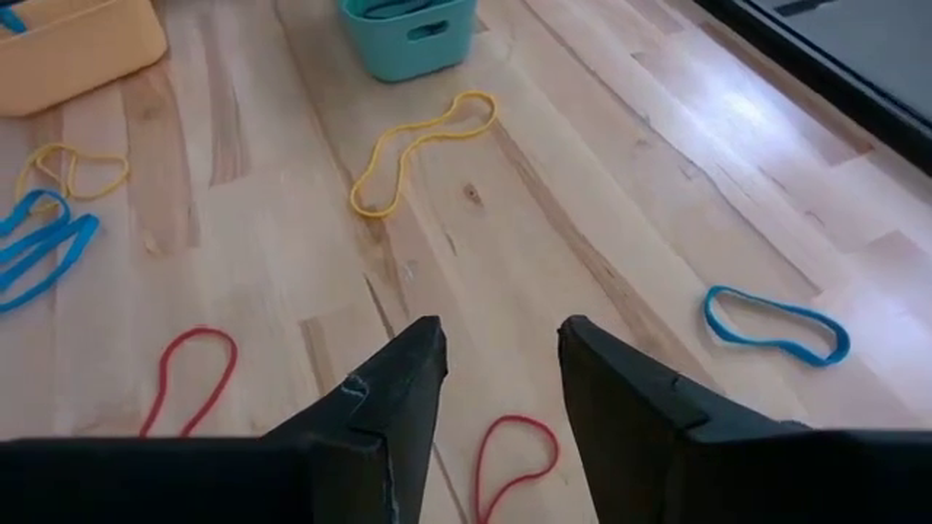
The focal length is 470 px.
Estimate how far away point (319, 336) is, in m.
0.261
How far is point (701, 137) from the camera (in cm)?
33.3
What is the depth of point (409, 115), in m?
0.357
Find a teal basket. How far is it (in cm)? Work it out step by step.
Location: (409, 44)
Edges: (354, 40), (471, 40)
Apparent size = 471 - 354 = 117 px
Physical size ≈ 8.9 cm
Depth = focal length * physical size / apparent size = 470 * 8.9 / 117 = 35.8 cm
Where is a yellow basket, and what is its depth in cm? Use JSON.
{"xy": [92, 41], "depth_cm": 36.1}
